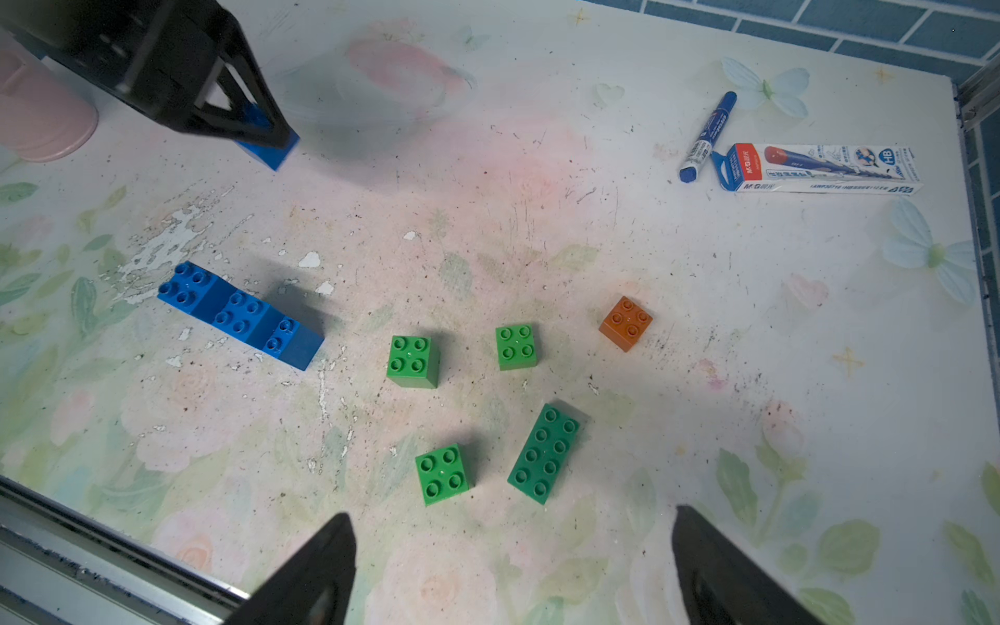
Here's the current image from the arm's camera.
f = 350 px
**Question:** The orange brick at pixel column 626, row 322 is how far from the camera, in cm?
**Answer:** 30.0

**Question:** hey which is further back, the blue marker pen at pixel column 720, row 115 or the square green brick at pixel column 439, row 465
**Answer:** blue marker pen

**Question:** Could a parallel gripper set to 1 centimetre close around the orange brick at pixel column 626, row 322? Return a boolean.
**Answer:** False

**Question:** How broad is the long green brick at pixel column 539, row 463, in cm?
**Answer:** 3.2

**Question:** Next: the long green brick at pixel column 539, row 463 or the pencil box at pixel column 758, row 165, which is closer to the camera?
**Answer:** long green brick

